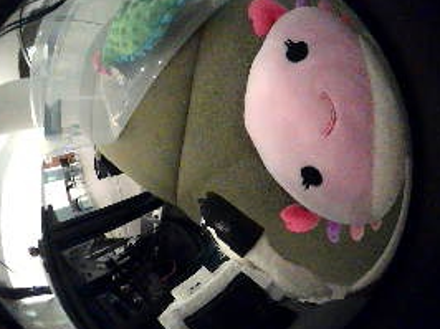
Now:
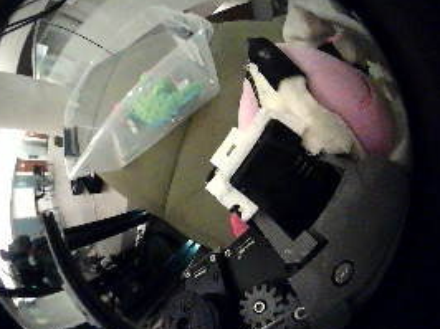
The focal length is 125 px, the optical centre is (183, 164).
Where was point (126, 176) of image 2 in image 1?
[127, 148]
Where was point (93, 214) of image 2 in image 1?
[119, 196]
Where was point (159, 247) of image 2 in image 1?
[179, 235]
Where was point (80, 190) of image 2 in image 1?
[104, 174]
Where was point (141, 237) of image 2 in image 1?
[158, 224]
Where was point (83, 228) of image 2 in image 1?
[73, 224]
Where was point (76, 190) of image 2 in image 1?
[101, 175]
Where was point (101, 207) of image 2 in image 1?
[125, 187]
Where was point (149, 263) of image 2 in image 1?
[170, 252]
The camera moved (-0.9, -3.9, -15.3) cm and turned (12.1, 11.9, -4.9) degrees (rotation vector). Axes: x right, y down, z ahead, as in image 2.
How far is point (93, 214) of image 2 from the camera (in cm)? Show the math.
Same point in image 1: (119, 196)
Lens distortion: too large to triangulate
Estimated depth ~ 151.8 cm
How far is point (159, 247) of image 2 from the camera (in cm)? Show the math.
Same point in image 1: (179, 235)
Lens distortion: too large to triangulate
Estimated depth ~ 47.5 cm
